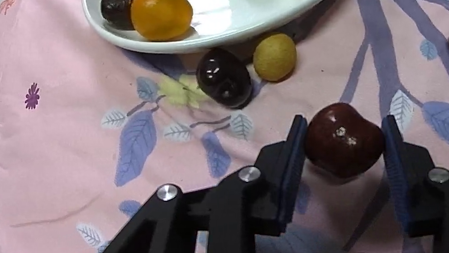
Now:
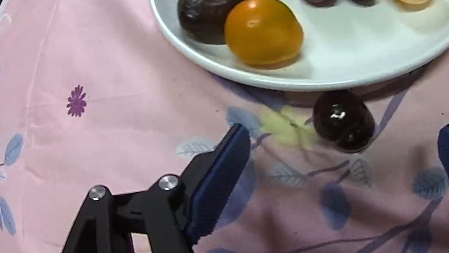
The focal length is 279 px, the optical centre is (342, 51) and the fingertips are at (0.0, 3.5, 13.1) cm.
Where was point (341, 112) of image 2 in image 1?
[216, 68]
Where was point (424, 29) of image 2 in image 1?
out of view
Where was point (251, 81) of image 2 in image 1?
[147, 48]
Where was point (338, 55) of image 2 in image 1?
[222, 24]
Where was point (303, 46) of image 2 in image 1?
[193, 21]
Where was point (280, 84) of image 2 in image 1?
[167, 47]
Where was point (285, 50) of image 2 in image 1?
[175, 23]
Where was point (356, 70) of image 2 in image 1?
[230, 31]
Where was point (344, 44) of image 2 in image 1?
[229, 15]
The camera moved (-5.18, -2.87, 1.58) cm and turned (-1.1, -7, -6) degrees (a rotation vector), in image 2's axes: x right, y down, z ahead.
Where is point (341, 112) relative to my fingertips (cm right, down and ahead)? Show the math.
Match in image 1: (216, 68)
Lens distortion: too large to triangulate
Estimated depth ≈ 12.6 cm
Right of the camera = (x − centre x) × depth ÷ focal length = (341 − 342) × 12.6 ÷ 279 = 0.0 cm
Down from the camera = (y − centre y) × depth ÷ focal length = (112 − 51) × 12.6 ÷ 279 = 2.8 cm
From the fingertips = (right, down, depth) − fingertips = (0.0, 2.8, 12.6) − (0.0, 3.5, 13.1) = (0.0, -0.7, -0.5) cm
Between the fingers? yes
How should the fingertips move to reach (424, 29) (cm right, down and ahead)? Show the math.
Match in image 1: out of view, so can't triangulate
Estimated depth ≈ 17.6 cm
Right of the camera = (x − centre x) × depth ÷ focal length = (424 − 342) × 17.6 ÷ 279 = 5.2 cm
Down from the camera = (y − centre y) × depth ÷ focal length = (29 − 51) × 17.6 ÷ 279 = -1.4 cm
From the fingertips = (right, down, depth) − fingertips = (5.2, -1.4, 17.6) − (0.0, 3.5, 13.1) = (5.2, -4.9, 4.5) cm
Between the fingers? no
